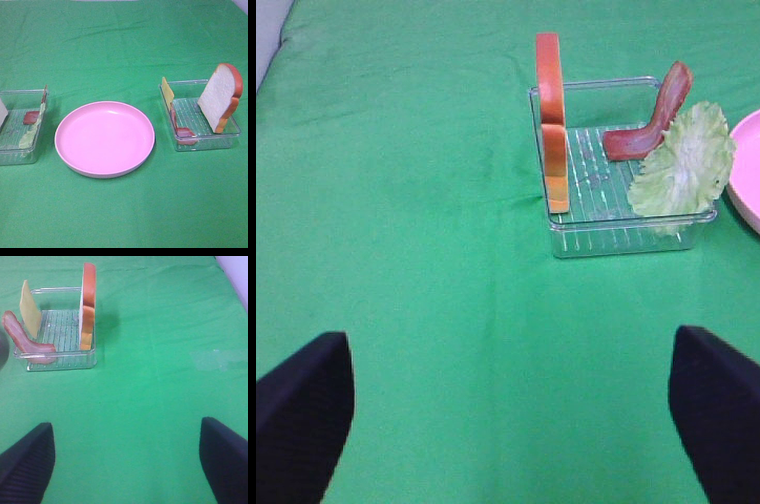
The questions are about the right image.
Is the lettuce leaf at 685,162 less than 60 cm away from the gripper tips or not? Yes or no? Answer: yes
